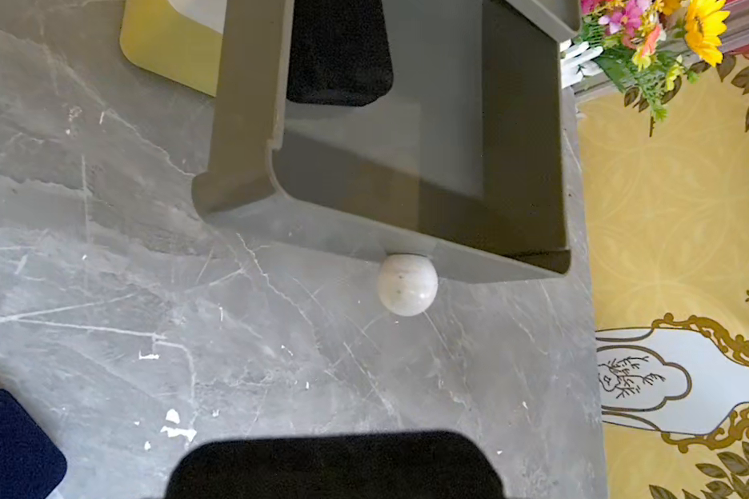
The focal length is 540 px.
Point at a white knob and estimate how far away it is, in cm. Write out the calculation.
Position in the image: (410, 280)
Edge pixels: (378, 285), (438, 285)
Size in pixels = 438 - 378 = 60 px
Physical size: about 2.7 cm
Depth = focal length * physical size / size in pixels = 540 * 2.7 / 60 = 24.3 cm
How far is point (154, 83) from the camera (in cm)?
37.3
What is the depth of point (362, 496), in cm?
8.0
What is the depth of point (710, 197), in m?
0.706
